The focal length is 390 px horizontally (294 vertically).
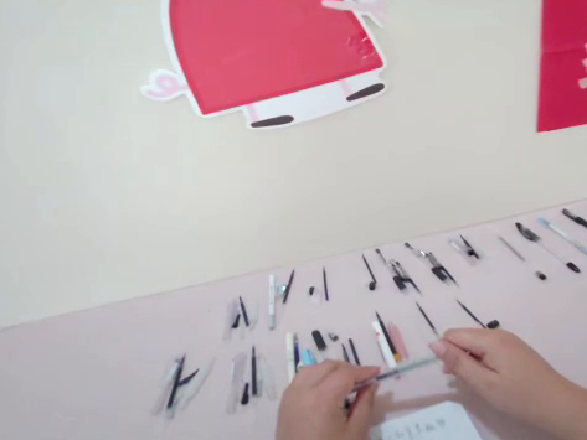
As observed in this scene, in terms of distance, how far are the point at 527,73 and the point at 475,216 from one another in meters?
0.32

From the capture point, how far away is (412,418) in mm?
404

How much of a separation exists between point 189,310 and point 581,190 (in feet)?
2.26

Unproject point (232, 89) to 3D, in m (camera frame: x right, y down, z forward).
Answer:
(-0.073, -0.207, 0.452)

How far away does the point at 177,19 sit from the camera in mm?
396

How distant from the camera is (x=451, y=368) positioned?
0.37m

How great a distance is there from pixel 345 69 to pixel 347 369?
42.3cm

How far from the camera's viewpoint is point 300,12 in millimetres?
388

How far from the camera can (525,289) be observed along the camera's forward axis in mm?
499

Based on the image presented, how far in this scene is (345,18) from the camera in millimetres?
395

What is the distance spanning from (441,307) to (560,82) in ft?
1.48

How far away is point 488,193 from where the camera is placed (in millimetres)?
612

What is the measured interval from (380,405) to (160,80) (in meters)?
0.51

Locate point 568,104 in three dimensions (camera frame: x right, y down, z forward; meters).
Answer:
(0.410, -0.224, 0.496)

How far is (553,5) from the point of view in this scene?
39.6cm

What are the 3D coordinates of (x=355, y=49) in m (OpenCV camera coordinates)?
(0.072, -0.272, 0.422)

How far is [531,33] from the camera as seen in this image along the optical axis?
422 millimetres
